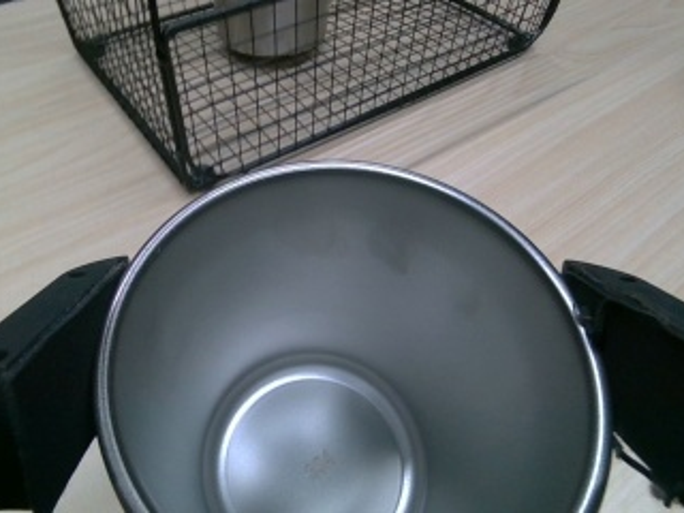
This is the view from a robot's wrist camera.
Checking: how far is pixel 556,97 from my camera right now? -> around 0.364 meters
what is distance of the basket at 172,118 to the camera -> around 0.229 meters
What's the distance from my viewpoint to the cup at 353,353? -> around 0.115 meters
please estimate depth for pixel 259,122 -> around 0.306 meters
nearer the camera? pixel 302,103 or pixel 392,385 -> pixel 392,385
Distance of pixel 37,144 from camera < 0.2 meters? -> no
